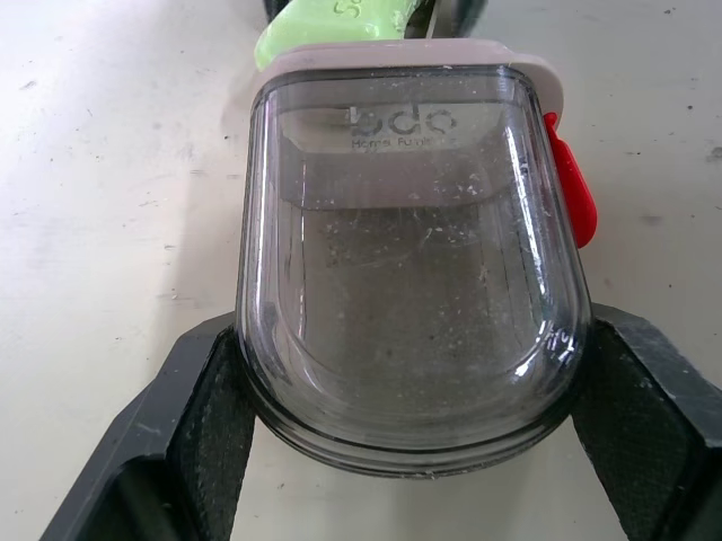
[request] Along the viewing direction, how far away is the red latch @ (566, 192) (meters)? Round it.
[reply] 0.10m
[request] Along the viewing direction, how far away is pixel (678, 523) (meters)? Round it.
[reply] 0.06m
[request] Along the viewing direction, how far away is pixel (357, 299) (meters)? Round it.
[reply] 0.08m
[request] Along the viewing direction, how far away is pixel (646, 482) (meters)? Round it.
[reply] 0.07m
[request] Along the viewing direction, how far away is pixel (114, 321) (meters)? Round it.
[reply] 0.12m
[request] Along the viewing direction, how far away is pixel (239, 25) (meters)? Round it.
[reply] 0.18m
